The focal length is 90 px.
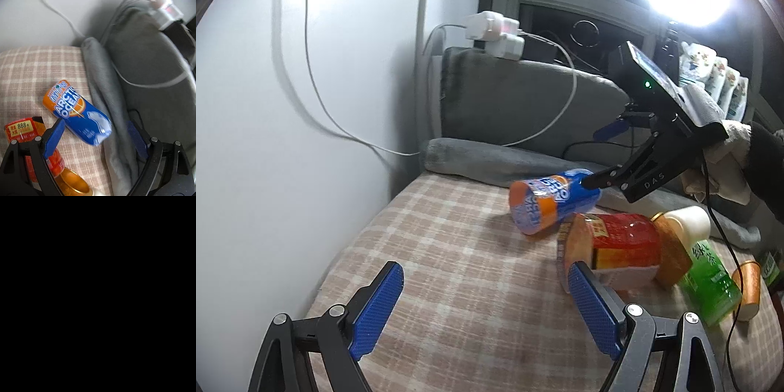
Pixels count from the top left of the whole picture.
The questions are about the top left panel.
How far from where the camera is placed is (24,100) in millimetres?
157

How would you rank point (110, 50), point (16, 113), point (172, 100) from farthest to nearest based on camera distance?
point (110, 50) → point (16, 113) → point (172, 100)

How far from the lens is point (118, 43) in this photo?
216 millimetres

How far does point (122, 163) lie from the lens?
0.162m

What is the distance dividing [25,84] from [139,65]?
0.836ft

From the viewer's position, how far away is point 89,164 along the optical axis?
170mm

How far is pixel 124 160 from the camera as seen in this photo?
0.543 feet

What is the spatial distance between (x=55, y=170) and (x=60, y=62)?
0.241 metres

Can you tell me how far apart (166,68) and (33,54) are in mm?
315

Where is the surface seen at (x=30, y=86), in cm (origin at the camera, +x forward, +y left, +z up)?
(17.1, 15.6, 2.5)

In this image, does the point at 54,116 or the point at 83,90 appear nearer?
the point at 54,116

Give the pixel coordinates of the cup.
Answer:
[75, 182]

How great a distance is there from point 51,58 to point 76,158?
0.259 m

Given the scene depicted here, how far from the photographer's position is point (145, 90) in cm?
15.9

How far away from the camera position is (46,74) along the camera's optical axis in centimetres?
19.7

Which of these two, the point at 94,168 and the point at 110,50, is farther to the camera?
the point at 110,50

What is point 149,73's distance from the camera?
0.149 metres

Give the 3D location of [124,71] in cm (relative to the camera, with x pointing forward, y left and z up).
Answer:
(21.1, -6.3, 6.3)
